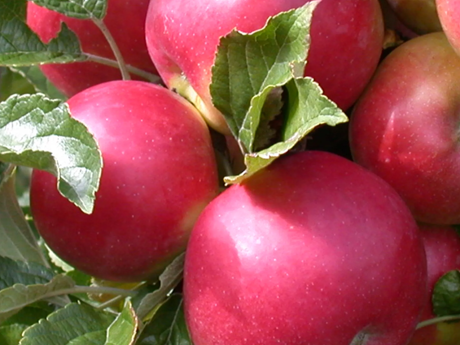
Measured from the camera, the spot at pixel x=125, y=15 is 566 millimeters away.
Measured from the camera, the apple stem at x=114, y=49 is 555 millimeters away.
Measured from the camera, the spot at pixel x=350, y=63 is 510 millimeters away.
